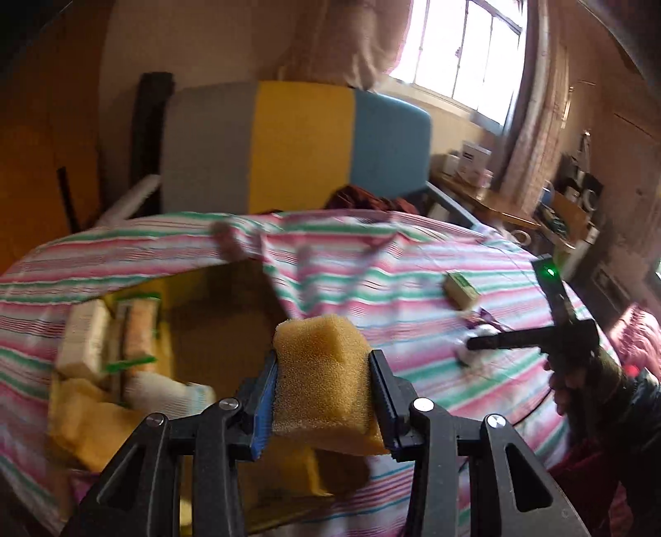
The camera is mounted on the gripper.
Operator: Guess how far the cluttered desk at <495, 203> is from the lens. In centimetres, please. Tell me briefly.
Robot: Looks like 101.9 cm.
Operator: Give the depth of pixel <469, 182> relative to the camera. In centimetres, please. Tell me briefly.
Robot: Looks like 108.4 cm.
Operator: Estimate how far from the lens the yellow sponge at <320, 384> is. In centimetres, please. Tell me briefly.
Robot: Roughly 9.9 cm from the viewpoint.
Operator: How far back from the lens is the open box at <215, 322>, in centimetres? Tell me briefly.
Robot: It's roughly 28.9 cm from the lens.
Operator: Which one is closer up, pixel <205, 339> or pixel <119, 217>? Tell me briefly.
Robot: Pixel <205, 339> is in front.
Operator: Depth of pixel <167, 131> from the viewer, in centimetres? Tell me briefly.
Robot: Maybe 68.8 cm.
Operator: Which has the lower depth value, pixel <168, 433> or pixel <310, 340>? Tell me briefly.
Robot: Pixel <168, 433>, I think.
